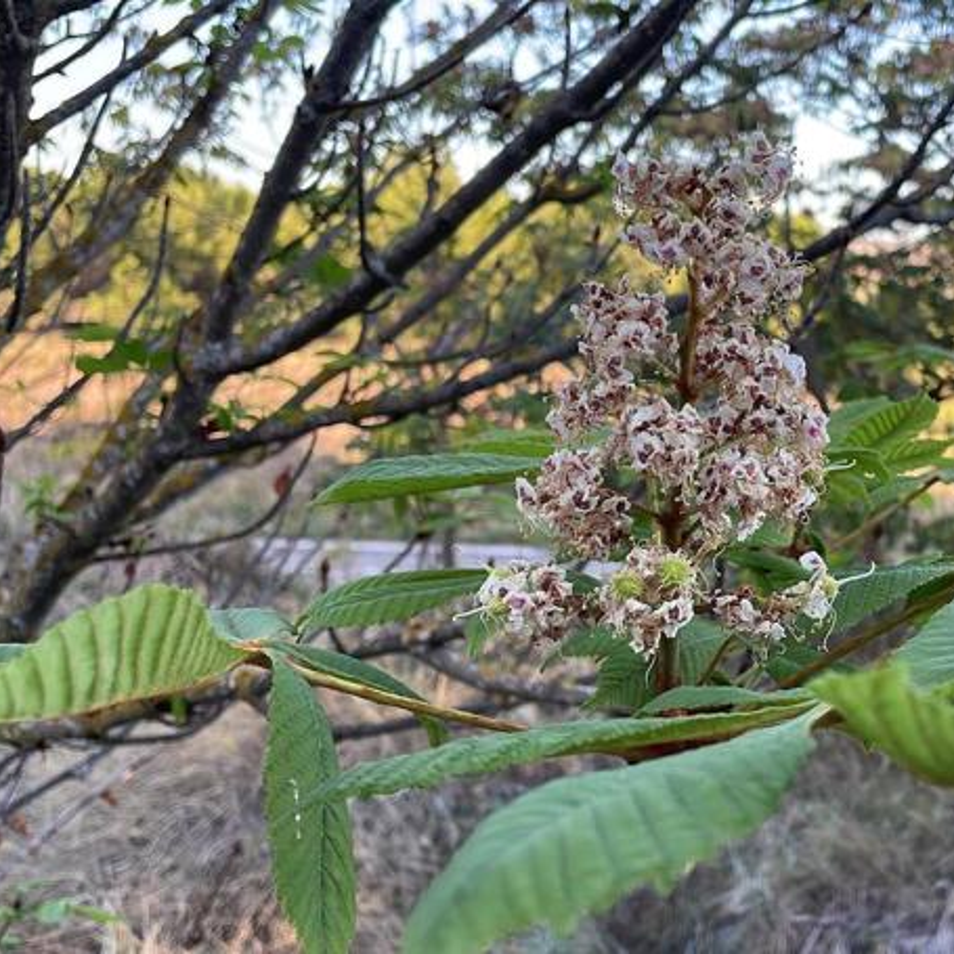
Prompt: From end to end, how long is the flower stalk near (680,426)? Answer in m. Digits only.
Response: 0.170

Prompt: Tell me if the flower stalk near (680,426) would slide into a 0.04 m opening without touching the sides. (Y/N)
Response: N

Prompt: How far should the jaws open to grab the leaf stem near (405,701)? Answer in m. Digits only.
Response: 0.003

